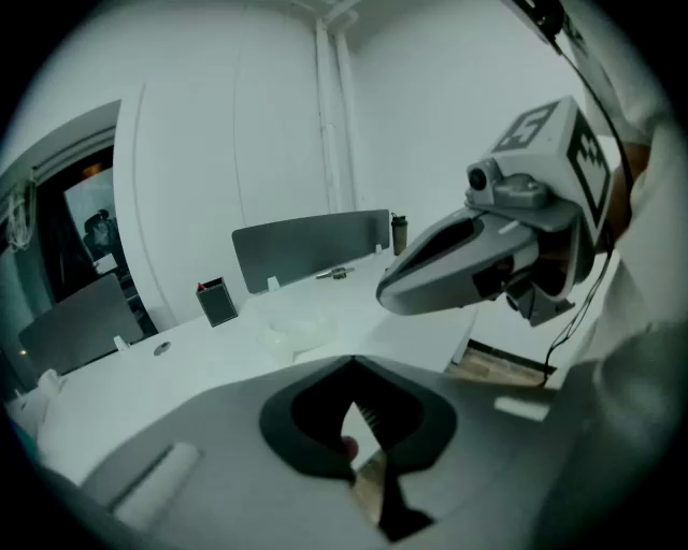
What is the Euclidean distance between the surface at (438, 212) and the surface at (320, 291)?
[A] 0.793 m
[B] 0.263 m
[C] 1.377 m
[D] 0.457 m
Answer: [A]
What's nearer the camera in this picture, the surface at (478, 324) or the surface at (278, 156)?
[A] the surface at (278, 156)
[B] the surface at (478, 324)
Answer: [A]
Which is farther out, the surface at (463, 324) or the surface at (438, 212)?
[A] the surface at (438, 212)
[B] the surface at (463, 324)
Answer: [A]
